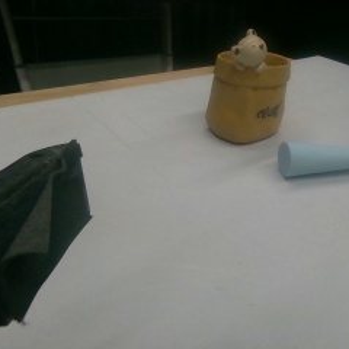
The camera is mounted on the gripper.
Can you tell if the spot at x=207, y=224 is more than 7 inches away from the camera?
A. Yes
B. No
A. Yes
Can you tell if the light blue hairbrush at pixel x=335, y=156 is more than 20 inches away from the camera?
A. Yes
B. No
B. No
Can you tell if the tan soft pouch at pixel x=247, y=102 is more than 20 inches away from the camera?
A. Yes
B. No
B. No
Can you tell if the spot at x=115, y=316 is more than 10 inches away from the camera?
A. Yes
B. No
B. No
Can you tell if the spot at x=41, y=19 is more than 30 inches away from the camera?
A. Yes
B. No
A. Yes
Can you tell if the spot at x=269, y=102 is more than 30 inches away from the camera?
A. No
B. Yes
A. No
